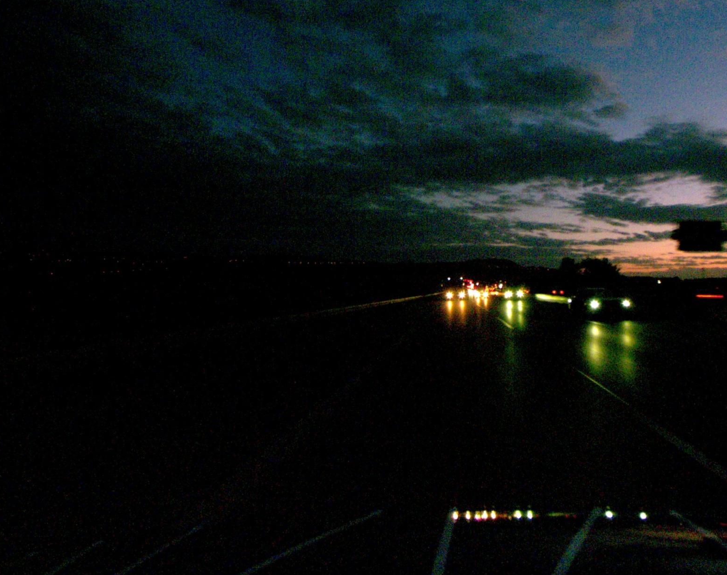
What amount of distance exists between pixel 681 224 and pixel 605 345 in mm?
34733

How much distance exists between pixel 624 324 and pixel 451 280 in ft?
158

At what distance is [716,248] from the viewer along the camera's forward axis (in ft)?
113

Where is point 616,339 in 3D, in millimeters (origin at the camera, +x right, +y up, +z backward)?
(7630, -1593, -11552)

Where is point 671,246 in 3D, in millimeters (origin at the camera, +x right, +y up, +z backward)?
(29558, 3922, -35832)

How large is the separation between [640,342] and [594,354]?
2.61 meters

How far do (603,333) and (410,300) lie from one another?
3888 cm

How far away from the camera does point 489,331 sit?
15551 mm

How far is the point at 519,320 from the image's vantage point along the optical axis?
19670 mm

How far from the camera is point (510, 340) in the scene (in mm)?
12621

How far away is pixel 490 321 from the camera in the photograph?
19.8 m

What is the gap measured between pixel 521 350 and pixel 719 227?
38.4m

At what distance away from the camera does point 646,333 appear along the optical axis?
12.4 meters

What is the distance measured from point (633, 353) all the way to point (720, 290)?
3394 centimetres

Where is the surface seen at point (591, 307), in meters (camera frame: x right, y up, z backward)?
(12.03, -1.08, -20.45)

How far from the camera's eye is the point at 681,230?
115ft

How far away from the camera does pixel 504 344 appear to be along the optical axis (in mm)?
11856

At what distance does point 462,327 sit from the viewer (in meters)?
17.5
